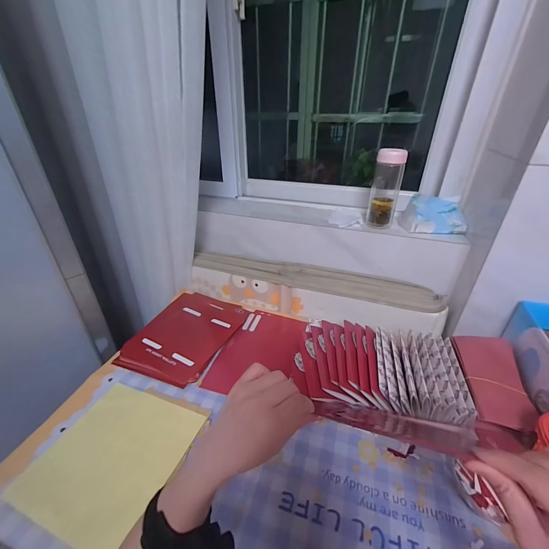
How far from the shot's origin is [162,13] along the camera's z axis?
0.519 meters

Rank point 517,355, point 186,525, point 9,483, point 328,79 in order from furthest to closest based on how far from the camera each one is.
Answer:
1. point 328,79
2. point 517,355
3. point 9,483
4. point 186,525

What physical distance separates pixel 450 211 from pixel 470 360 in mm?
350

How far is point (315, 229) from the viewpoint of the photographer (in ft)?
2.425

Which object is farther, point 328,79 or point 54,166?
point 328,79

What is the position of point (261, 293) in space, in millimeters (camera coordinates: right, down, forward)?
(-35, 53, 776)

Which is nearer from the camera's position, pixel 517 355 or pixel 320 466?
pixel 320 466

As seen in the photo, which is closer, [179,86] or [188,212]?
[179,86]

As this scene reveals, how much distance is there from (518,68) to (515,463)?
28.85 inches

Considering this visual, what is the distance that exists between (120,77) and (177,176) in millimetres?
212

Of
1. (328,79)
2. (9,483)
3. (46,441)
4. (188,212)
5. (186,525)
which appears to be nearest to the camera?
(186,525)

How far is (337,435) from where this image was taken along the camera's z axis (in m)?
0.487

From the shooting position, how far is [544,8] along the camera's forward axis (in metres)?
0.517

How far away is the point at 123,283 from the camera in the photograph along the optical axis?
902mm

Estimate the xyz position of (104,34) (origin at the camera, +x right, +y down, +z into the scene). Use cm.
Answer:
(-33.7, -47.4, 55.2)

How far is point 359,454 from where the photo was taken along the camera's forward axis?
46.1cm

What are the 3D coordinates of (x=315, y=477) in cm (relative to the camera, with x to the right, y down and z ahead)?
(6.4, 31.3, 43.1)

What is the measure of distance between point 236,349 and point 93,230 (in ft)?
1.910

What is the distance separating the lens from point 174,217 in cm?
70.6

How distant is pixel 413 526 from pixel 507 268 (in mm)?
470

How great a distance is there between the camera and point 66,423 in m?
0.494

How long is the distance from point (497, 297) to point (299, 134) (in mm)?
807

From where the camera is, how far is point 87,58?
1.911ft
